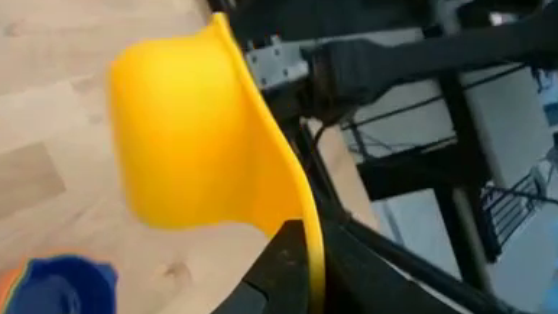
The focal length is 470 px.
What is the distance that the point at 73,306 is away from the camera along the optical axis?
0.363m

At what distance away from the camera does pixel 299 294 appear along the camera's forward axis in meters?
0.070

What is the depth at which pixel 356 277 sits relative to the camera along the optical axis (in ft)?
0.249

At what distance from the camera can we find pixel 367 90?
55.0 centimetres

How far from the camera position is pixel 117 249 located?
431 millimetres

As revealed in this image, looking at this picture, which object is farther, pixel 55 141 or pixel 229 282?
pixel 229 282

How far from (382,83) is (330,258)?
490 millimetres

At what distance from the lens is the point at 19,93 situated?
15.64 inches

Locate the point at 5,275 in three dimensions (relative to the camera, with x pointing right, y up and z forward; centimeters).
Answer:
(-20.9, -9.1, 34.9)

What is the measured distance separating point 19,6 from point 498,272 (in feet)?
2.929

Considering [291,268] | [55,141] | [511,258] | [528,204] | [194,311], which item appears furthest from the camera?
[528,204]

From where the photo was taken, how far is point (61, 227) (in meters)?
0.397

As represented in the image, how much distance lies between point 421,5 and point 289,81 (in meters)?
0.426

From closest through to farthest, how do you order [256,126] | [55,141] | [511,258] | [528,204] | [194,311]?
[256,126] → [55,141] → [194,311] → [511,258] → [528,204]

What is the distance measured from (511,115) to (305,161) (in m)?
0.581

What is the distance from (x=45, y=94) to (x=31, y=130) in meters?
0.038

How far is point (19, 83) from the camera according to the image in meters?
0.399

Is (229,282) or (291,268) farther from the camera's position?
(229,282)

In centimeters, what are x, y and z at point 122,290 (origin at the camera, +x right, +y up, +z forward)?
(-14.4, -12.2, 42.4)

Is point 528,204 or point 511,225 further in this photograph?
point 528,204

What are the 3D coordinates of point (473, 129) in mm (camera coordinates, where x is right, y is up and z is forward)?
(359, 50, 872)

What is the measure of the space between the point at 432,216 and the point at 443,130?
0.188m

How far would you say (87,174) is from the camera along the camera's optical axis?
0.427m
